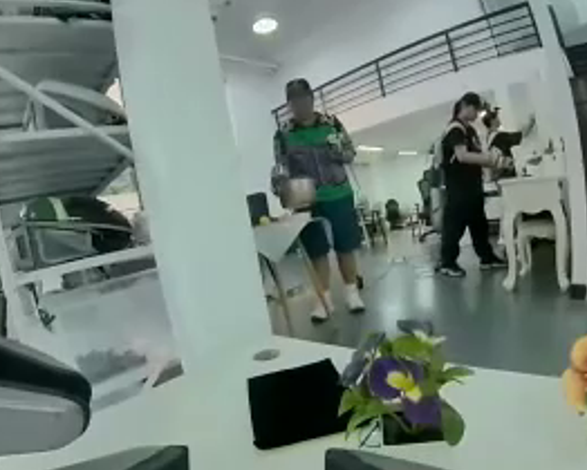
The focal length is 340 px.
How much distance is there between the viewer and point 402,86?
19.889 feet

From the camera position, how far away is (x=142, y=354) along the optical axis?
108.5cm

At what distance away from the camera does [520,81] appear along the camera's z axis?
183.37 inches

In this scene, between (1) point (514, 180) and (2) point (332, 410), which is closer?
(2) point (332, 410)

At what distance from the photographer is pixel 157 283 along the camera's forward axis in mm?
1114

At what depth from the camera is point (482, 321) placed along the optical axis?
184.5 centimetres

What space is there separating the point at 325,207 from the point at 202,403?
5.902 feet

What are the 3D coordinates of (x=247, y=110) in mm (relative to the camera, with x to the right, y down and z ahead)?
(-886, -2515, 6710)

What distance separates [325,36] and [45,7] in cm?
681.6

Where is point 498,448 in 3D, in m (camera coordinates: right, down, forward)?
(0.216, 0.209, 0.280)

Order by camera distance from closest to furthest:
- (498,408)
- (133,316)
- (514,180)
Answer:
(498,408), (133,316), (514,180)

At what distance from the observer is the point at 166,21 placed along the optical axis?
3.044ft

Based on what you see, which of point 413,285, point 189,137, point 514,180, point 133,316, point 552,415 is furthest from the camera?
point 413,285

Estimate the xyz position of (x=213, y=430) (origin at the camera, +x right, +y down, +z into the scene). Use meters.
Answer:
(-0.104, 0.262, 0.399)

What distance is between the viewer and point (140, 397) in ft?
1.721

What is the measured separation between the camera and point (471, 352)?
4.951 feet

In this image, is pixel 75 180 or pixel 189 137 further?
pixel 75 180

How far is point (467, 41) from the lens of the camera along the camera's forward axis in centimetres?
519.3

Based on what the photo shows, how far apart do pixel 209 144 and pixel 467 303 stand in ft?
6.622

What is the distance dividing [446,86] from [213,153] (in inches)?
231.32

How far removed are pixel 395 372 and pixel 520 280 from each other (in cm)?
272.8

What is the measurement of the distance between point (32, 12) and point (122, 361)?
1.277 meters
